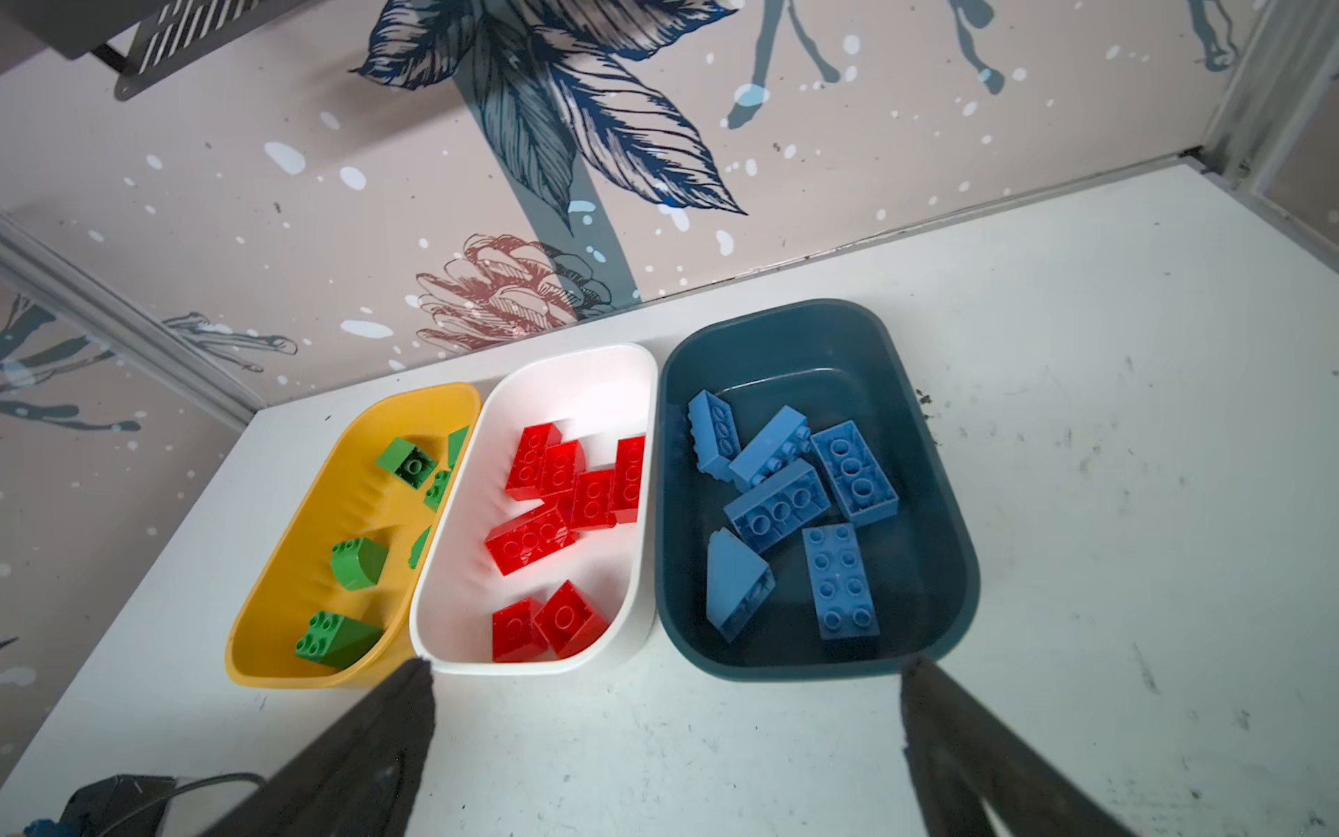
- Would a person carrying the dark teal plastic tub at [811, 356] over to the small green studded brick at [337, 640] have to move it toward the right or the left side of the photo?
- left
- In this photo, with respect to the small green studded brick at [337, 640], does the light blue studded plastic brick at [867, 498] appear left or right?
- right
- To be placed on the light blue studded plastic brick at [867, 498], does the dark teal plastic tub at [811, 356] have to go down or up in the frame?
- down
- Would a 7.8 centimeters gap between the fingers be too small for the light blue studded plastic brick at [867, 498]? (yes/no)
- no
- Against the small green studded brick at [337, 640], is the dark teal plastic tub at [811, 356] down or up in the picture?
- up
